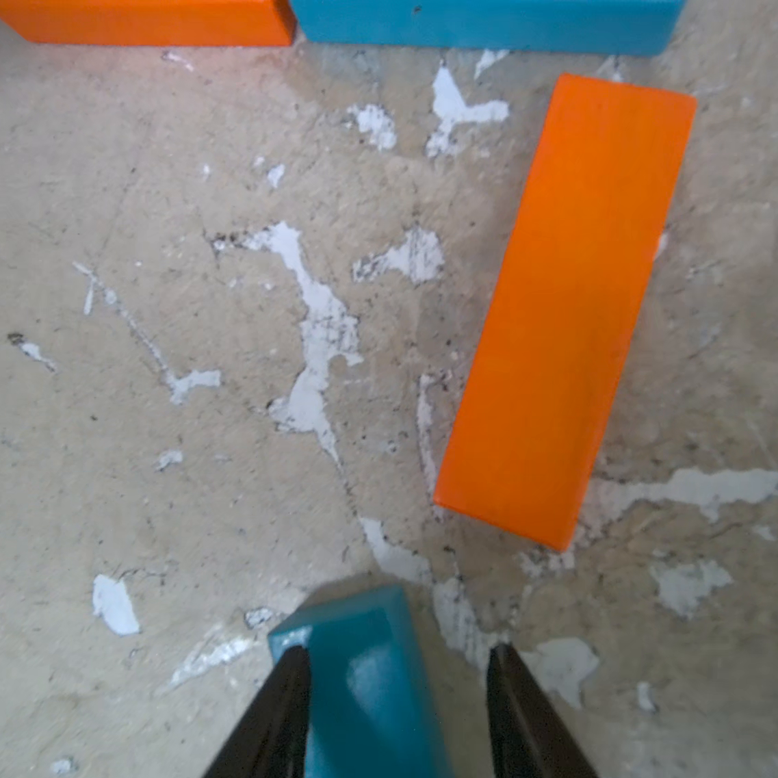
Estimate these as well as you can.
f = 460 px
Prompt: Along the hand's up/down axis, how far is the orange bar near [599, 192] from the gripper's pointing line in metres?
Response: 0.083 m up.

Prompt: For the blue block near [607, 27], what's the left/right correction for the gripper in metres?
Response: 0.046 m right.

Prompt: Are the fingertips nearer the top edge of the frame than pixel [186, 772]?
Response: Yes.

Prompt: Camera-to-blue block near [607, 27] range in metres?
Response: 0.102 m.

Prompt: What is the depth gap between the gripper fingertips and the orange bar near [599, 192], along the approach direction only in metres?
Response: 0.041 m.

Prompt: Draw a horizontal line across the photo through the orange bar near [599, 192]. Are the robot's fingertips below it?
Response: Yes.

